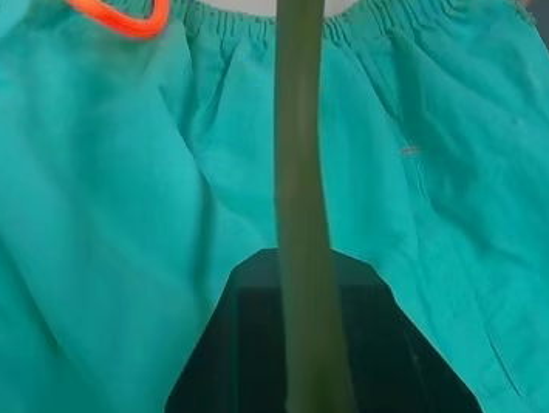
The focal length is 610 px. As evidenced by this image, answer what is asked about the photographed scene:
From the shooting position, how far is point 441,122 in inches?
7.91

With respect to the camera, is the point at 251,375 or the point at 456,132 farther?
the point at 456,132

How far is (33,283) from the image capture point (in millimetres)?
139

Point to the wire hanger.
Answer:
(305, 73)

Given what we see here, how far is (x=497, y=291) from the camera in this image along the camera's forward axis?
18.7 centimetres

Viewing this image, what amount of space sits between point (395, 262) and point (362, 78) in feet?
0.218

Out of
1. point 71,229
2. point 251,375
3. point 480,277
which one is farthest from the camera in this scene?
point 480,277

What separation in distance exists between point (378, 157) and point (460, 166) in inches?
1.04

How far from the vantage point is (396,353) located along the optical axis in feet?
0.231

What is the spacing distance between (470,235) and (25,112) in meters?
0.138

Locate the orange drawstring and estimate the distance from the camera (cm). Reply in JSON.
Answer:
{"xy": [129, 23], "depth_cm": 18.5}

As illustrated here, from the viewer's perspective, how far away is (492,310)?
0.183 meters

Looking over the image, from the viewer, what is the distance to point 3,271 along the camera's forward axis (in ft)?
0.487

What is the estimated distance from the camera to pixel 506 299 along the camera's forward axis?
0.185 metres

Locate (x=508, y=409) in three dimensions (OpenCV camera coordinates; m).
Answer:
(0.063, 0.055, 0.166)

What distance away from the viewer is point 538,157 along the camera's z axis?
19.1cm

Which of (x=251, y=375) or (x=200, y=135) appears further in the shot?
(x=200, y=135)

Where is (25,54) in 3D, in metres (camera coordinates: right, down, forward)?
(-0.072, -0.044, 0.172)
